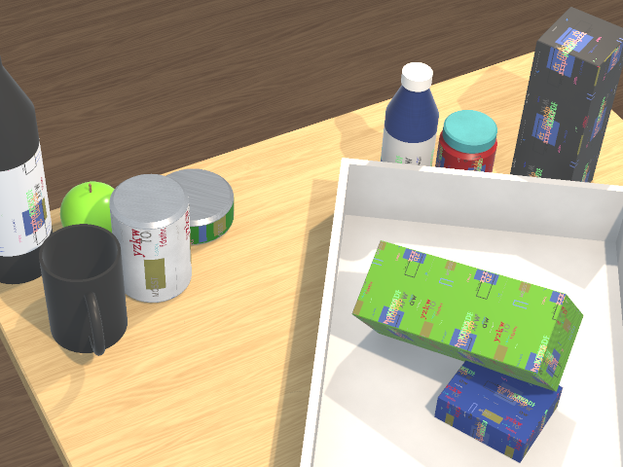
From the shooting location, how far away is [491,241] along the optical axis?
133.8 centimetres

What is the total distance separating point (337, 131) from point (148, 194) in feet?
1.02

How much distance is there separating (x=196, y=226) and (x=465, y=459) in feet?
1.18

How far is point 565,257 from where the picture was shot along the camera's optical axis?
1.33 meters

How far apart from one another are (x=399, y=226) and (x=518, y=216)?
0.12 meters

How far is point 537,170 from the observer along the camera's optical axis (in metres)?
1.35

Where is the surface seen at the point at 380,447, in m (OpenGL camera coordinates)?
(0.061, -0.190, -1.151)

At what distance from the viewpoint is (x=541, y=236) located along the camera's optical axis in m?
1.34

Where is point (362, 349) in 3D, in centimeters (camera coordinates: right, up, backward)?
(4.9, -11.1, -122.9)

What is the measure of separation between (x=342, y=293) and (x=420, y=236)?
0.380ft

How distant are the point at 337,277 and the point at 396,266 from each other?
0.419ft

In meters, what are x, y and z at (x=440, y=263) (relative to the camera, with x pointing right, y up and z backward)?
(0.116, -0.027, -1.161)

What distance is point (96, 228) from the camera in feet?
3.92

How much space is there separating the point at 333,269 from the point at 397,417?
14.9 centimetres

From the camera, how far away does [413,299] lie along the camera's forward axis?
1.16m

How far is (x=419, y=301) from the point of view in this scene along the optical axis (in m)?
1.16

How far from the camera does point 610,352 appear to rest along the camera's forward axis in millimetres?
1239

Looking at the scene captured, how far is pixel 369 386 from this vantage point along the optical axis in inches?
47.17
